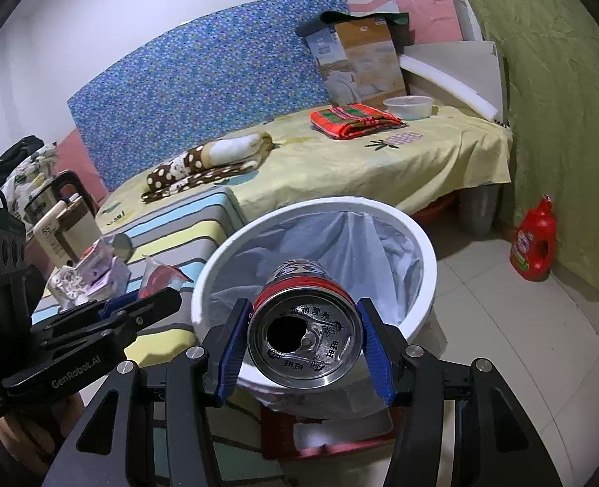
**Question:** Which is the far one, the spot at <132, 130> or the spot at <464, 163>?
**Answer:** spot at <132, 130>

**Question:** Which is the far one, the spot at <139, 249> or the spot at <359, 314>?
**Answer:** spot at <139, 249>

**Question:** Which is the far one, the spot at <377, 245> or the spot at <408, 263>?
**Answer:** spot at <377, 245>

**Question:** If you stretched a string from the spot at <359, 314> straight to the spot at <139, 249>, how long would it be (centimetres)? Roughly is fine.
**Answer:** 42

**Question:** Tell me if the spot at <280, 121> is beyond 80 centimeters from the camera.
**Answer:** yes

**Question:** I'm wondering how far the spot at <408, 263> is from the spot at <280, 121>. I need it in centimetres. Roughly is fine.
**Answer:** 127

